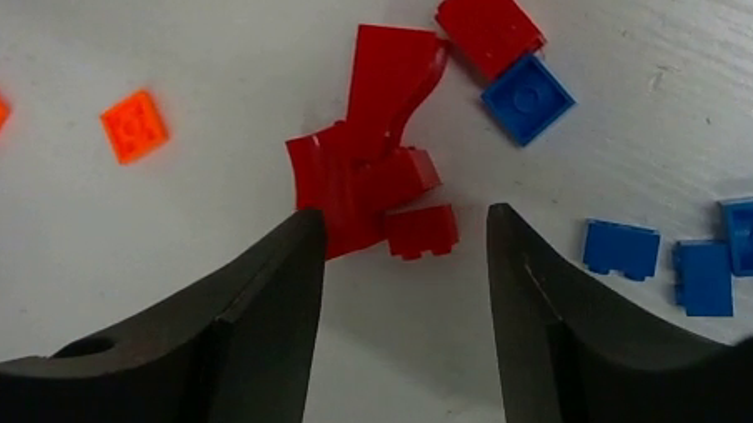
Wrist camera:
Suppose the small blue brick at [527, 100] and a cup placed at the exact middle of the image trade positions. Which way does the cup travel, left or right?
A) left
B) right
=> B)
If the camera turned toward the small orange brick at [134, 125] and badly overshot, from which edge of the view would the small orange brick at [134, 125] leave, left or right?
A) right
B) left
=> A)
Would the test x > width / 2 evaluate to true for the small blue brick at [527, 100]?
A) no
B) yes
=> B)
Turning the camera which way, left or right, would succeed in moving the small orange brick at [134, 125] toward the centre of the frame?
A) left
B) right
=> A)
